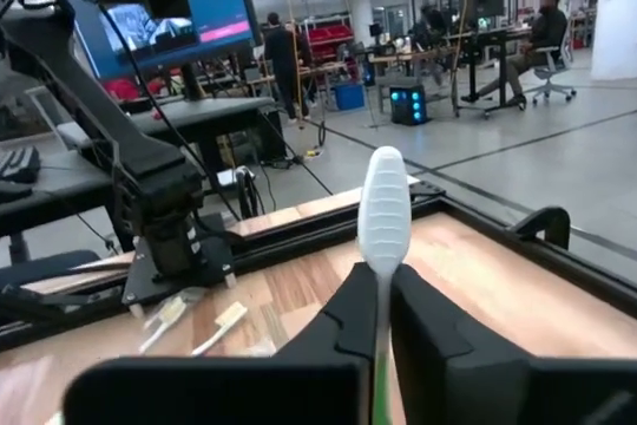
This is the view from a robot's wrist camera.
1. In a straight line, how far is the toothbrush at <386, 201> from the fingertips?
23 millimeters
